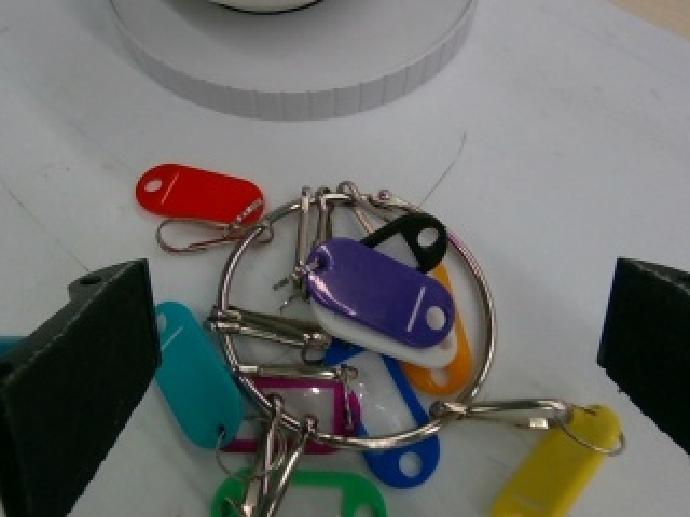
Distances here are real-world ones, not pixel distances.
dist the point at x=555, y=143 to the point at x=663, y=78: 6 centimeters.
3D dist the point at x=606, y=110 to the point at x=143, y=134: 19 centimeters.
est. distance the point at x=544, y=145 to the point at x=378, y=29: 8 centimeters.
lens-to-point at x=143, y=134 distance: 18 centimeters.
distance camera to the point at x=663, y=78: 20 centimeters.
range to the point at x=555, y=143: 19 centimeters.
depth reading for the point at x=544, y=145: 18 centimeters.
